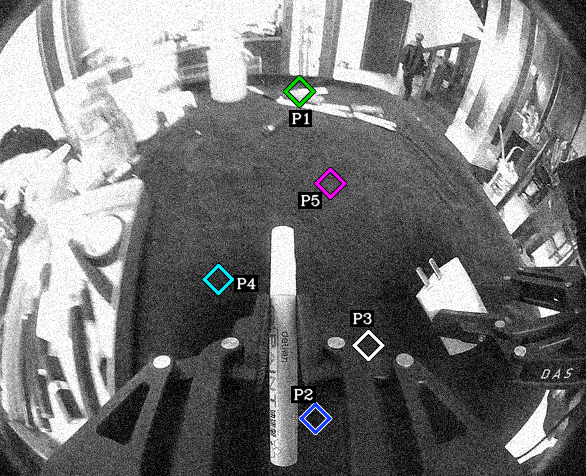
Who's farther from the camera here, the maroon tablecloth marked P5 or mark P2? Of the maroon tablecloth marked P5 and mark P2, the camera is farther from the maroon tablecloth marked P5.
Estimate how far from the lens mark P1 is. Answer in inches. The z-distance from the camera to mark P1 is 17.2 in.
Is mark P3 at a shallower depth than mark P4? Yes
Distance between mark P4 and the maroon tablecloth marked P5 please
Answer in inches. distance from mark P4 to the maroon tablecloth marked P5 is roughly 6.9 in
